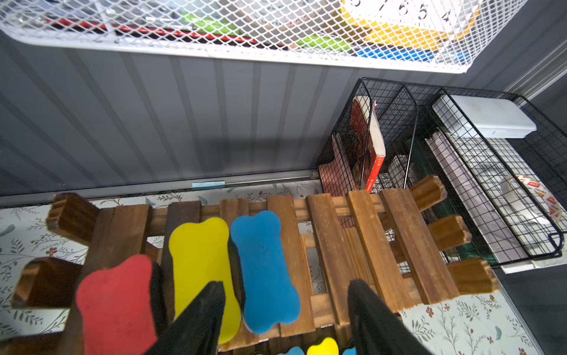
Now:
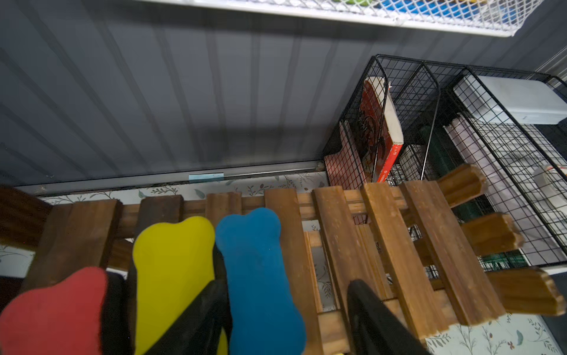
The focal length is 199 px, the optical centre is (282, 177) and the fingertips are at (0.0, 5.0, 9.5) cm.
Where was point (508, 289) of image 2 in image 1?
[460, 275]
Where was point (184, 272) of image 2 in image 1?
[208, 258]
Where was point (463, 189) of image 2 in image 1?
[428, 196]
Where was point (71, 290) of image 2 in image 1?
[127, 271]
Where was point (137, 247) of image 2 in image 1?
[171, 241]
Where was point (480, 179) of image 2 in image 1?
[440, 188]
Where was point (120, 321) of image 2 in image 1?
[159, 296]
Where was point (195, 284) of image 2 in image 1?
[216, 269]
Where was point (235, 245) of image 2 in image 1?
[245, 240]
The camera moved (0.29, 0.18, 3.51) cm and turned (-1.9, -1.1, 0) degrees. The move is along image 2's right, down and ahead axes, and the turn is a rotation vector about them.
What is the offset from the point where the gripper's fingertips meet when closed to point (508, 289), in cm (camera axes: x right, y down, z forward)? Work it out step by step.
Same point in image 1: (460, 275)
Lens distortion: small
Corrected for the turn = (460, 275) rotated by (1.9, 1.1, 0) degrees = (464, 269)
Disparity in x = 464 - 508 = -44 px
Pixels from centre = 464 - 282 = 182 px
Depth = (focal length * move right - pixels from centre * move ahead) / disparity = (199 * 0.29 - 182 * 3.51) / (-44) = (57.71 - 638.82) / (-44) = -581.11 / (-44) = 13.2 cm
Right of the camera ≈ 15.1 cm
Down from the camera ≈ 7.0 cm
Offset = (right, down, depth) - fingertips = (15.1, 7.0, 13.2) - (0.0, 5.0, 9.5) = (15.1, 2.0, 3.7) cm
Is that point where the fingertips would close? no
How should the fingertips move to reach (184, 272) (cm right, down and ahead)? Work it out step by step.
Same point in image 1: (208, 258)
Lens distortion: small
Corrected for the turn = (208, 258) rotated by (1.9, 1.1, 0) degrees = (213, 250)
Disparity in x = 213 - 184 = 29 px
Pixels from centre = 213 - 282 = -69 px
Depth = (focal length * move right - pixels from centre * move ahead) / disparity = (199 * 0.29 - (-69) * 3.51) / 29 = (57.71 - (-242.19)) / 29 = 299.9 / 29 = 10.3 cm
Right of the camera ≈ -5.1 cm
Down from the camera ≈ 4.6 cm
Offset = (right, down, depth) - fingertips = (-5.1, 4.6, 10.3) - (0.0, 5.0, 9.5) = (-5.1, -0.4, 0.8) cm
Is that point where the fingertips would close? no
